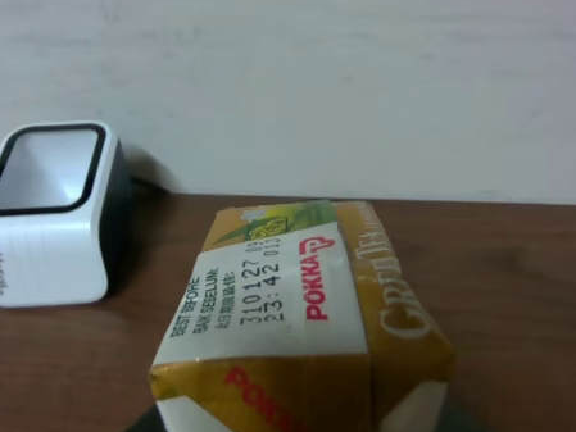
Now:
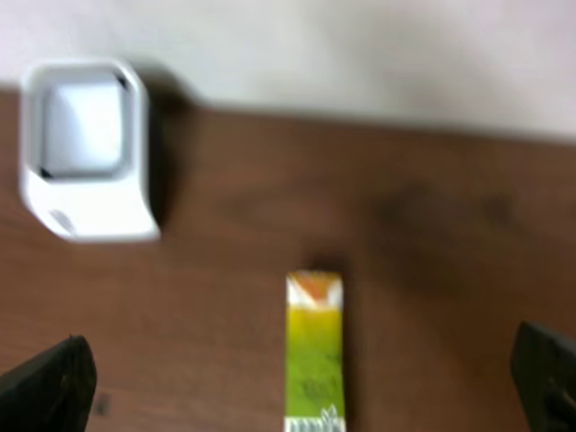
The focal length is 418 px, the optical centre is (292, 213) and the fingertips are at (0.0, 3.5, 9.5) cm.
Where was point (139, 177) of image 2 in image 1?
[94, 210]
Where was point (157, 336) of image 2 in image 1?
[77, 411]
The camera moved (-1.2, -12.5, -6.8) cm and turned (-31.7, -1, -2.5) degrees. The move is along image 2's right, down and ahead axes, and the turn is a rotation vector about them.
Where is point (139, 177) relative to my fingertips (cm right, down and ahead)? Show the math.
Same point in image 1: (94, 210)
Lens distortion: small
With the camera's turn undone = (94, 210) rotated by (31.7, 1, 2.5) degrees = (73, -59)
Shift in y = -59 − 177 = -236 px
Pixels from centre = -59 − 213 = -272 px
Depth = (focal length × move down − pixels from centre × move ahead) ÷ shift = (418 × (-12.5) − (-272) × (-6.8)) ÷ (-236) = (-5225 − 1849.6) ÷ (-236) = -7074.6 ÷ (-236) = 30.0 cm
Right of the camera = (x − centre x) × depth ÷ focal length = (139 − 292) × 30.0 ÷ 418 = -11.0 cm
Down from the camera = (y − centre y) × depth ÷ focal length = (177 − 213) × 30.0 ÷ 418 = -2.6 cm
Offset = (right, down, depth) − fingertips = (-11.0, -2.6, 30.0) − (0.0, 3.5, 9.5) = (-11.0, -6.1, 20.5) cm
Would closing now pinch that exact spot? no
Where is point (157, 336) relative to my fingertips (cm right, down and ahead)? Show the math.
Same point in image 1: (77, 411)
Lens distortion: small
With the camera's turn undone = (77, 411) rotated by (31.7, 1, 2.5) degrees = (101, 158)
Shift in y = 158 − 336 = -178 px
Pixels from centre = 158 − 213 = -55 px
Depth = (focal length × move down − pixels from centre × move ahead) ÷ shift = (418 × (-12.5) − (-55) × (-6.8)) ÷ (-178) = (-5225 − 374) ÷ (-178) = -5599 ÷ (-178) = 31.5 cm
Right of the camera = (x − centre x) × depth ÷ focal length = (157 − 292) × 31.5 ÷ 418 = -10.2 cm
Down from the camera = (y − centre y) × depth ÷ focal length = (336 − 213) × 31.5 ÷ 418 = 9.3 cm
Offset = (right, down, depth) − fingertips = (-10.2, 9.3, 31.5) − (0.0, 3.5, 9.5) = (-10.2, 5.8, 22.0) cm
Would closing now pinch that exact spot? no
